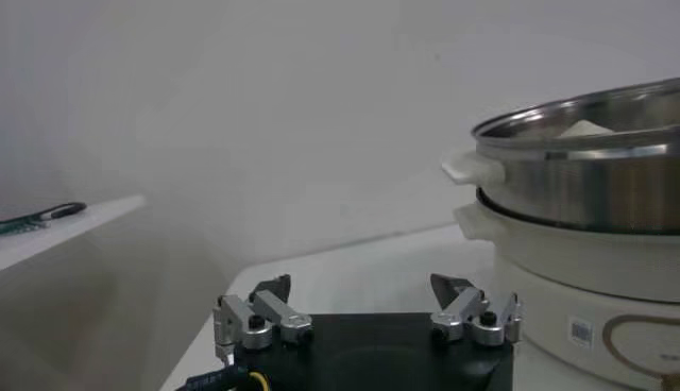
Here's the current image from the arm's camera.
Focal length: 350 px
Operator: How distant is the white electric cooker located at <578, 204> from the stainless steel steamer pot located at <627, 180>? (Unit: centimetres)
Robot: 3.4 centimeters
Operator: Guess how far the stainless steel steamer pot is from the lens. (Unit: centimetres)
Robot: 22.8 centimeters
